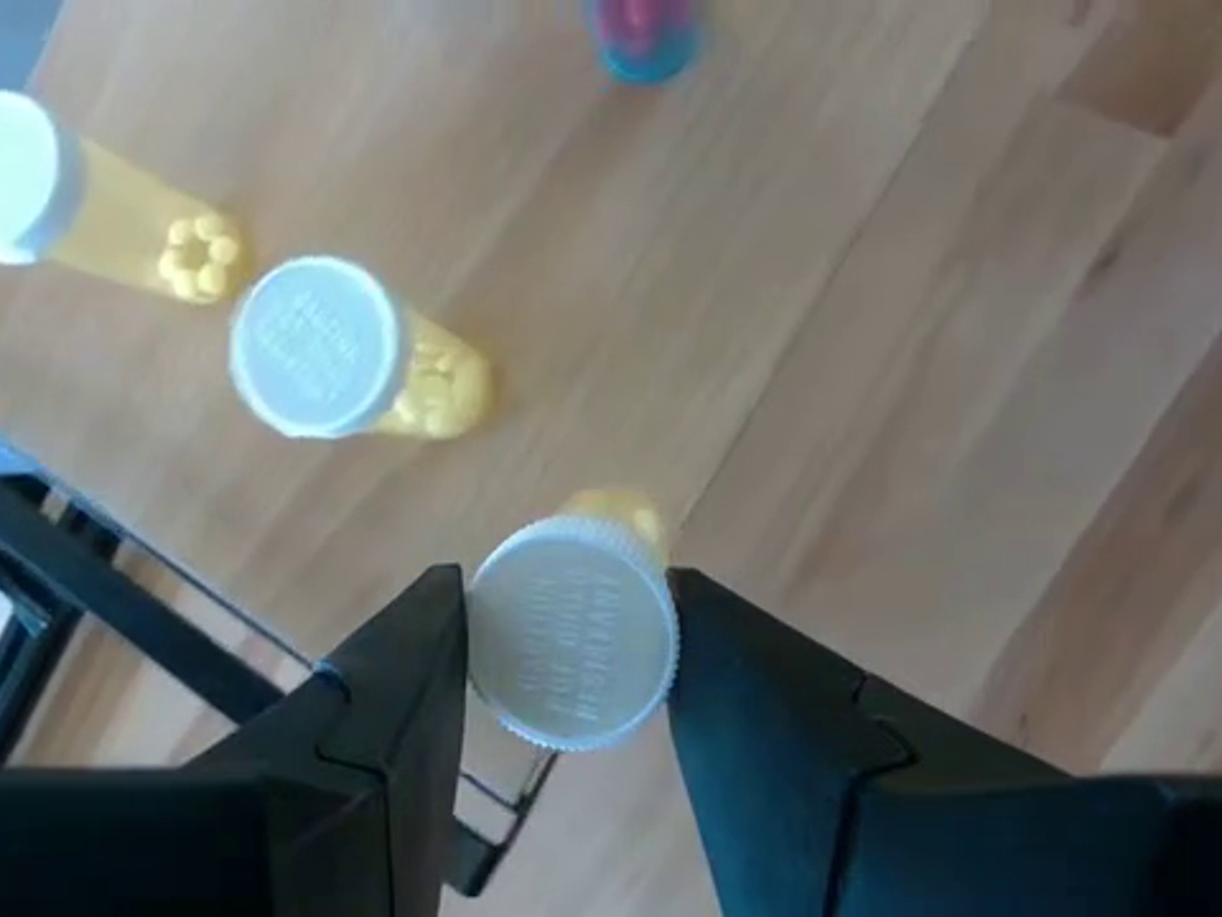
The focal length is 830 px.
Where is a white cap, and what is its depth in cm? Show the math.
Pixel: (574, 612)
Edges: (574, 518), (574, 750)
Apparent size = 750 − 518 = 232 px
True size ≈ 2.7 cm
Distance from the camera = focal length × true size ÷ apparent size = 830 × 2.7 ÷ 232 = 9.7 cm
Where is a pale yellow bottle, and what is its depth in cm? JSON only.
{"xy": [42, 199], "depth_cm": 14.0}
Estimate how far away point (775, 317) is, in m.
0.164
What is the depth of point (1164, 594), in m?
0.269
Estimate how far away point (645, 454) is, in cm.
17.1
